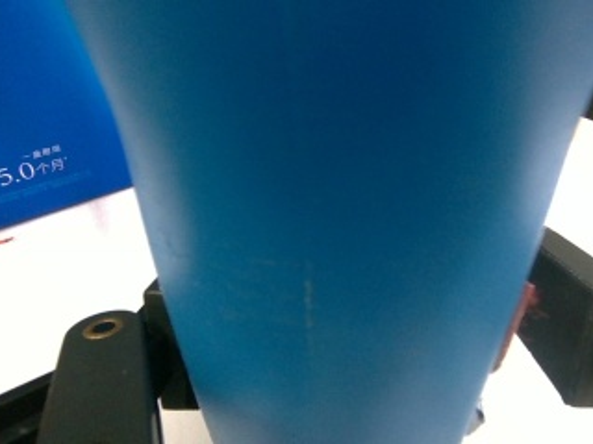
estimated depth of the point at [360, 222]: 4 cm
estimated depth of the point at [21, 332]: 19 cm
estimated depth of the point at [0, 113]: 21 cm
